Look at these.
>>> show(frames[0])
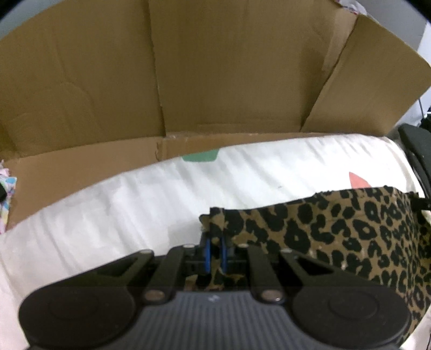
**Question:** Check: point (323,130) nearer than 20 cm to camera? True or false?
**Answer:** False.

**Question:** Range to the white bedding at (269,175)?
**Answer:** Around 21.6 cm.

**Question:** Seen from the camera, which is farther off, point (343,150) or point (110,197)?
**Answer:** Point (343,150).

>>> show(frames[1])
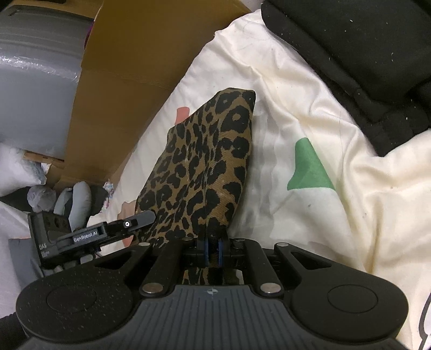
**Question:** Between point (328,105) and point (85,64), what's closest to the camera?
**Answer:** Point (328,105).

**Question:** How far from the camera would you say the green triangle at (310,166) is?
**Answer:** Around 12.1 cm.

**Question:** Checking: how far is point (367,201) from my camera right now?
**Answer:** Around 10.0 cm.

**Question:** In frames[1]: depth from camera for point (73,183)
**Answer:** Around 75.6 cm.

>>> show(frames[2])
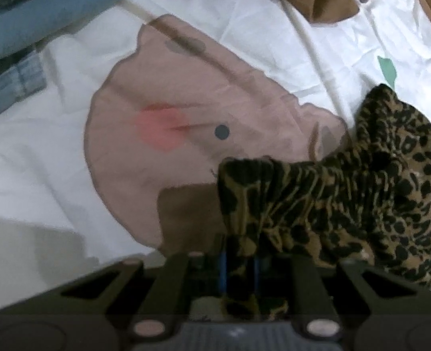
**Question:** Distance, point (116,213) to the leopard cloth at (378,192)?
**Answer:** Around 21.2 cm.

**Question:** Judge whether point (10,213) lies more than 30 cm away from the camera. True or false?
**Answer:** False.

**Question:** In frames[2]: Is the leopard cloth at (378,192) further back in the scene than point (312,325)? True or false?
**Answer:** True.

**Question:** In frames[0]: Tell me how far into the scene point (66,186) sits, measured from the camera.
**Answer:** Around 19.1 cm.

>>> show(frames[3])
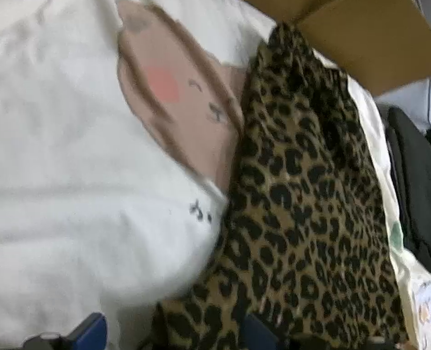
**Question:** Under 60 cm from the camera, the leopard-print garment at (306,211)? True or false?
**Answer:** True.

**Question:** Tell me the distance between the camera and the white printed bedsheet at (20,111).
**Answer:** Around 18.1 cm.

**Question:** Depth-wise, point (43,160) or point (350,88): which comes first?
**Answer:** Point (43,160).

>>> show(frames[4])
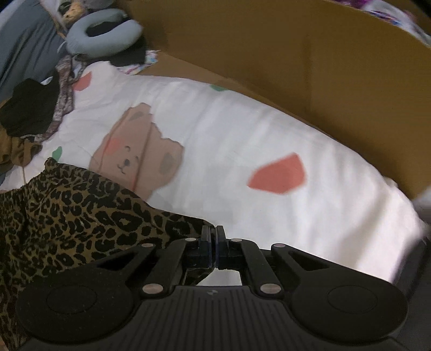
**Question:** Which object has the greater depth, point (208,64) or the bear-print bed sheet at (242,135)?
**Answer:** Point (208,64).

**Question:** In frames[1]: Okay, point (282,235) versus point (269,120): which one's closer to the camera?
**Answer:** Point (282,235).

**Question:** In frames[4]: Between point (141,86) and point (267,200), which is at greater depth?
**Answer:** Point (141,86).

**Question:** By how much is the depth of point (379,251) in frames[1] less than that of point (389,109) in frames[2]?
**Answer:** 16.7 cm.

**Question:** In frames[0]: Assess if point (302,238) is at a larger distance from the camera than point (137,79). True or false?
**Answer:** False.

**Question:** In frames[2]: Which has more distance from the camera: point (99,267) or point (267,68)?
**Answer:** Point (267,68).

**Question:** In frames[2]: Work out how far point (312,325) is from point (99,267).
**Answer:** Around 13.7 cm.

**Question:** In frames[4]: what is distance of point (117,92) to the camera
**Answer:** Around 38.7 cm.

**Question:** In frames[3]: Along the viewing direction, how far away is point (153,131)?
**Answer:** Around 23.9 cm.

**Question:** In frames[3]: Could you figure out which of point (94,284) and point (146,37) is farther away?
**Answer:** Point (146,37).

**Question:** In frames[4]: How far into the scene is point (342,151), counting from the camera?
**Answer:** Around 23.7 cm.

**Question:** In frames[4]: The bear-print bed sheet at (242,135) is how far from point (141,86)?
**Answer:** Around 27.1 cm.

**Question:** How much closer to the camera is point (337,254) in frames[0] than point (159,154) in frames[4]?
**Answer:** 13.5 cm.

